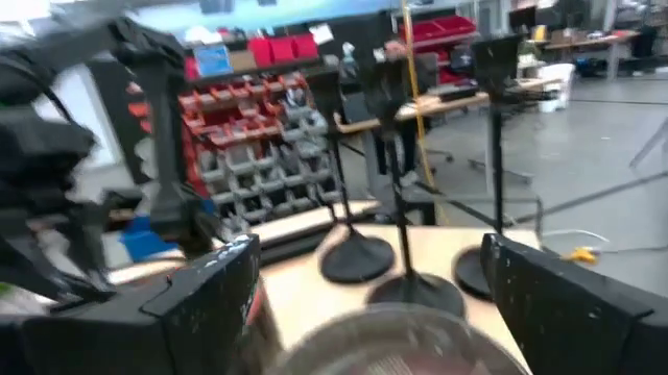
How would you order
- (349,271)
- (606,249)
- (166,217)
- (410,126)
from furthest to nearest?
(410,126)
(606,249)
(166,217)
(349,271)

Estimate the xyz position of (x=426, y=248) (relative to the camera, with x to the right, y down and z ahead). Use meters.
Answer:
(0.082, 0.052, 0.303)

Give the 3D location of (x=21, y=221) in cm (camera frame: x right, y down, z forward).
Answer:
(-24.1, 2.3, 25.6)

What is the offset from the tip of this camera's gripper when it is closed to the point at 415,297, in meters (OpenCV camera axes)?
(0.043, 0.053, 0.115)

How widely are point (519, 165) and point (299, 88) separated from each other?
2.426 metres

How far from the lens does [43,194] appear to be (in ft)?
0.921

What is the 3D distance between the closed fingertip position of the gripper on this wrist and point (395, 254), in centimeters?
19.8

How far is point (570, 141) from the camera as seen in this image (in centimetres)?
381.2

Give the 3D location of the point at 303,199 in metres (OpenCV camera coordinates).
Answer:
(-0.242, 0.064, 2.537)

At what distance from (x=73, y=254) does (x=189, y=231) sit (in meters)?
0.247

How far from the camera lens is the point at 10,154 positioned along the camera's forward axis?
0.839 ft

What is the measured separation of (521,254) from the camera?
0.084 meters

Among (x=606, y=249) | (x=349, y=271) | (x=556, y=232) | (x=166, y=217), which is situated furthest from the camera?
(x=556, y=232)

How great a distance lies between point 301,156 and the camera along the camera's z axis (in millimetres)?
2514

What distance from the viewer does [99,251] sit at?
29.2 centimetres

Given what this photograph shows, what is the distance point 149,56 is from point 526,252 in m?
0.572

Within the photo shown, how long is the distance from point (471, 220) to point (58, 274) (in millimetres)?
2569

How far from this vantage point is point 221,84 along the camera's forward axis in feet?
7.368

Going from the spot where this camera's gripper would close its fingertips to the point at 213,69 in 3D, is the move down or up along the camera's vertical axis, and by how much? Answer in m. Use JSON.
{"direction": "up", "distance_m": 0.799}

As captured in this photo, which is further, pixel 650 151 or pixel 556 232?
pixel 650 151

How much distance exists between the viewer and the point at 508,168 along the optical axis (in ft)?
11.122

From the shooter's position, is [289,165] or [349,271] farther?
[289,165]

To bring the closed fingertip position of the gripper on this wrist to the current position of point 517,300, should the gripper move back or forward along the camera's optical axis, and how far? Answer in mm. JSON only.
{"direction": "back", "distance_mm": 23}

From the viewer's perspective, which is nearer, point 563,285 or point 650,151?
point 563,285

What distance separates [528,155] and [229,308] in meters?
4.138

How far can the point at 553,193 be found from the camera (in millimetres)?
2702

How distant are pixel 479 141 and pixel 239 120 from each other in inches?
119.94
